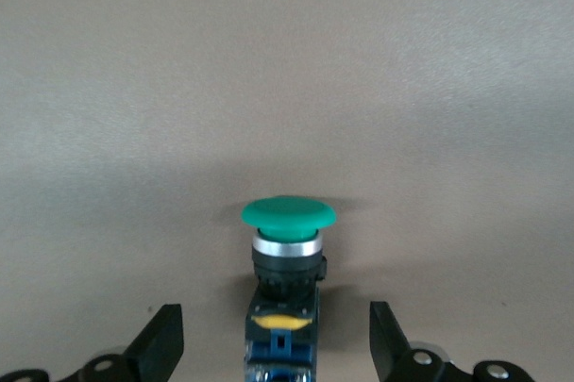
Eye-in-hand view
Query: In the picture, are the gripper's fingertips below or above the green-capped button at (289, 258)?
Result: below
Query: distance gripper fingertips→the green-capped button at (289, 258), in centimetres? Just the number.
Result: 3.5
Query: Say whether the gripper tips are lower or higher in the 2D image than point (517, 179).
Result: lower
